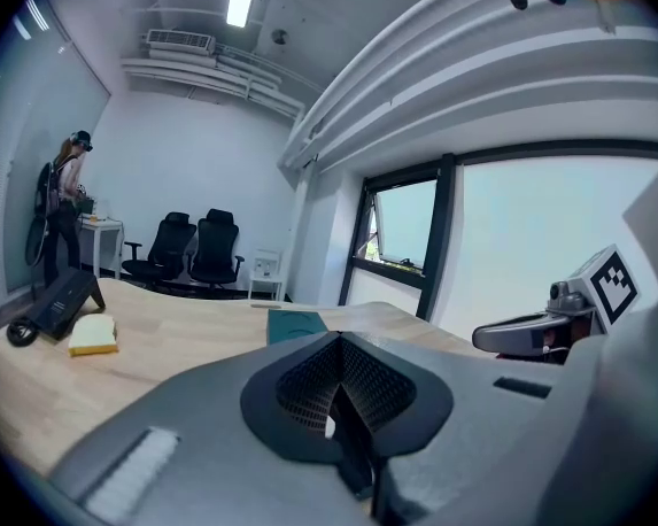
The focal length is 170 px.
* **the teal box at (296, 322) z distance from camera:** 0.45 meters.
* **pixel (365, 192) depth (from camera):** 1.71 meters.
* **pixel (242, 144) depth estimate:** 1.97 meters.
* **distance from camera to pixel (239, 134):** 1.91 meters.
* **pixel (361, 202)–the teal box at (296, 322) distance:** 1.58 meters.
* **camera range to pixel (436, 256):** 0.97 meters.
